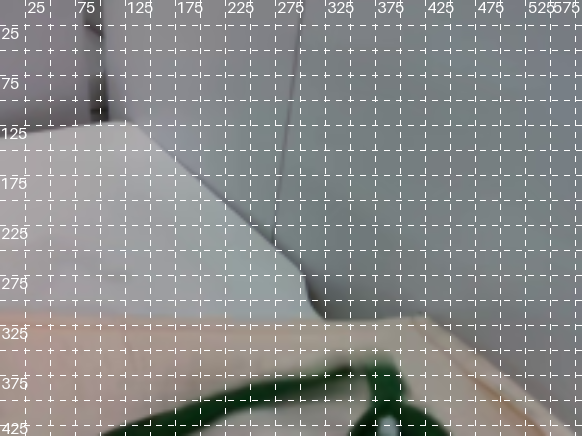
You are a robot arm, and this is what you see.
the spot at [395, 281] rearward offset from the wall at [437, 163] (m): 0.057
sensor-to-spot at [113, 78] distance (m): 0.786
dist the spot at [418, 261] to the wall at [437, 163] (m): 0.076
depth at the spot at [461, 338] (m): 0.390
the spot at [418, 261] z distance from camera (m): 0.405
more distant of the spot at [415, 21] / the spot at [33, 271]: spot at [33, 271]
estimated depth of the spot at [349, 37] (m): 0.410
